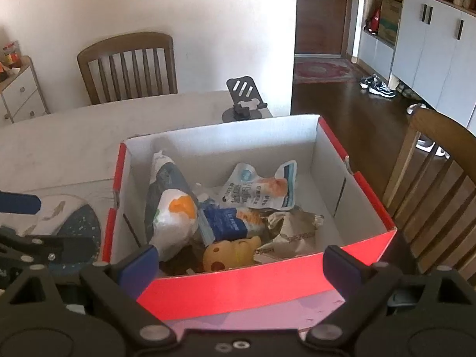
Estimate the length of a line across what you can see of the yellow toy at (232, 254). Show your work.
True size ≈ 5.7 cm
Opposite edges: (202, 258), (256, 251)
Apparent size = √((256 − 202)² + (258 − 251)²) = 54 px
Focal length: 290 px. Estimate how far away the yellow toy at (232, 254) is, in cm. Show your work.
Depth = focal length × true size ÷ apparent size = 290 × 5.7 ÷ 54 = 30.6 cm
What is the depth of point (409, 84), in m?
1.991
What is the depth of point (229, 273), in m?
0.226
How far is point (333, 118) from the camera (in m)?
1.988
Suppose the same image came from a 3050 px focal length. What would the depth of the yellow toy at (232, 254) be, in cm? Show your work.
Depth = focal length × true size ÷ apparent size = 3050 × 5.7 ÷ 54 = 321.9 cm
